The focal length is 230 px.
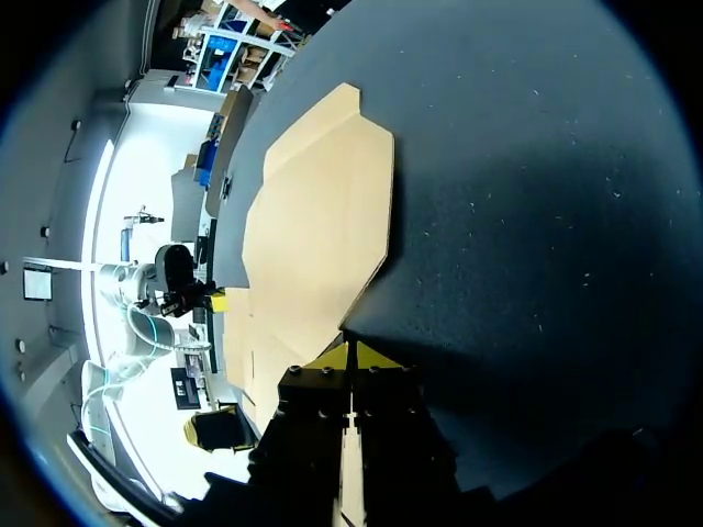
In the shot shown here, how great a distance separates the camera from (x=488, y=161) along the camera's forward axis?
70mm

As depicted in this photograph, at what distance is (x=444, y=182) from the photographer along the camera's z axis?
0.281ft

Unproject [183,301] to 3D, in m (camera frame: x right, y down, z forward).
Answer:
(-0.263, 0.057, 0.284)

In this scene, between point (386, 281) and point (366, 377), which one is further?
point (386, 281)

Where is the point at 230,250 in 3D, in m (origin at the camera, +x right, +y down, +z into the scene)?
(-0.257, -0.028, 0.430)

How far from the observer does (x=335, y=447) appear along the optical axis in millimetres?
49

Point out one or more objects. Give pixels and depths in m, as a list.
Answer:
- box (320, 231): 0.151 m

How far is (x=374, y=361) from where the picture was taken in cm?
8.6

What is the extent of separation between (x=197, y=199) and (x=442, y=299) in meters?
3.271

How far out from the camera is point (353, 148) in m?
0.131

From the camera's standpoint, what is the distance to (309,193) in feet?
0.549

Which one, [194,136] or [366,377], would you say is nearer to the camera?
[366,377]

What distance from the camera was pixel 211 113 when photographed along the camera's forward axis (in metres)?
2.355

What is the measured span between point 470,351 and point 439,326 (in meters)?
0.016

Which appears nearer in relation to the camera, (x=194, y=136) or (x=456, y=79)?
(x=456, y=79)

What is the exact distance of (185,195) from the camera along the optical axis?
7.716ft

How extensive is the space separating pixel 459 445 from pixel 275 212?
0.771ft

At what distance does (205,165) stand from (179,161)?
4.603ft
